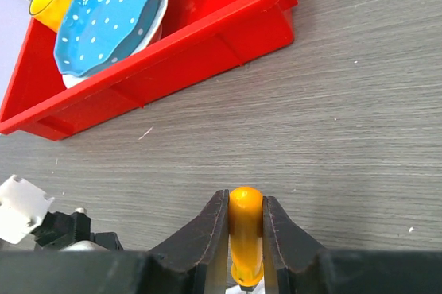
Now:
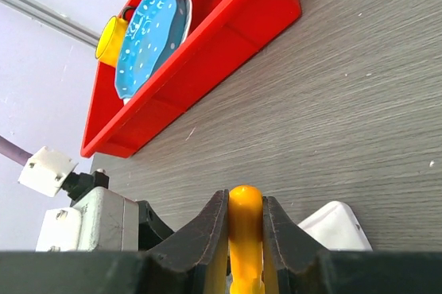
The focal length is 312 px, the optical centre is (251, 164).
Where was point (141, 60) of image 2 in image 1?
[93, 34]
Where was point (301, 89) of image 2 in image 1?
[285, 120]
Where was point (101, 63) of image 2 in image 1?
[36, 21]
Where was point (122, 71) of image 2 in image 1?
[65, 39]
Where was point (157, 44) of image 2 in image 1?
[118, 22]
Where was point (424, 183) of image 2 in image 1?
[402, 247]
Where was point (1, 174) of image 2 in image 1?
out of view
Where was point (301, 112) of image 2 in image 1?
[283, 144]
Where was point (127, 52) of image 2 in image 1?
[75, 18]
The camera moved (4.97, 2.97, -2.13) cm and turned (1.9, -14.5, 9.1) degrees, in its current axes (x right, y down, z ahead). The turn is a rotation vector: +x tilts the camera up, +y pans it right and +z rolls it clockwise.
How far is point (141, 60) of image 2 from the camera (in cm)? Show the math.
Match in image 1: (93, 34)
Lens distortion: small
Without the rotation = (93, 34) rotated by (-1.9, 14.5, -9.1) degrees = (168, 75)
Shift in x = 168 - 141 = 27 px
Pixels from centre = 168 - 251 = -83 px
Depth = (focal length * move right - pixels from centre * move ahead) / shift = (312 * 4.97 - (-83) * (-2.13)) / 27 = (1550.64 - 176.79) / 27 = 1373.85 / 27 = 50.9 cm
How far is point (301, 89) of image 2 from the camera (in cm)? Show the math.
Match in image 1: (285, 120)
Lens distortion: small
Without the rotation = (285, 120) rotated by (-1.9, 14.5, -9.1) degrees = (361, 117)
Shift in x = 361 - 301 = 60 px
Pixels from centre = 361 - 251 = 110 px
Depth = (focal length * move right - pixels from centre * move ahead) / shift = (312 * 4.97 - 110 * (-2.13)) / 60 = (1550.64 - (-234.3)) / 60 = 1784.94 / 60 = 29.7 cm
